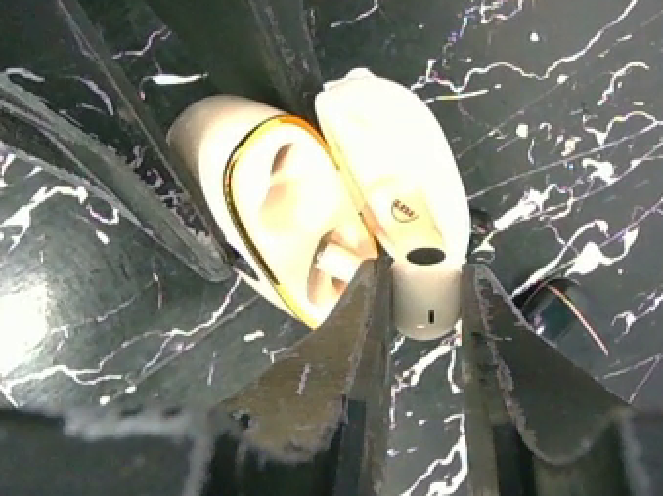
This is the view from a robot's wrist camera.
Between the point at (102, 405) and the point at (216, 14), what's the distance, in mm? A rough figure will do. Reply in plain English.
About 238 millimeters apart.
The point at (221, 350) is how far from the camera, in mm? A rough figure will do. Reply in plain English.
About 351 millimeters from the camera.
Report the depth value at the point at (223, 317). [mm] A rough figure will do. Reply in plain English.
Close to 349 millimeters.
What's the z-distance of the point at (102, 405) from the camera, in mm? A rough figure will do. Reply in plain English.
About 339 millimeters from the camera.
